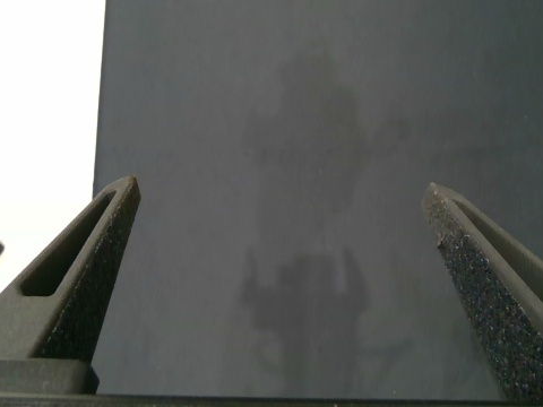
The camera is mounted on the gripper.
Check whether the point at (492, 110) lies at a greater depth than the point at (113, 248). Write 1 for yes and 0 for no.
Answer:
1
For this image, determine the depth of the point at (467, 389). No need to be exact.
Answer:
roughly 38 cm
How far is the point at (412, 92) from me, looking through this camera? No need to be exact.
Answer:
roughly 42 cm
Estimate the distance between the camera and the point at (457, 43). No need to be exact.
Answer:
roughly 42 cm
The point at (266, 237) from the point at (467, 389), distance? No need to be exact.
Answer:
roughly 26 cm
Any idea how far the point at (132, 317) is from the point at (113, 248)? No need to be exact.
Answer:
roughly 37 cm
Quick check: how far is the point at (412, 92) from the point at (492, 110)? No need to be exact.
Answer:
roughly 9 cm
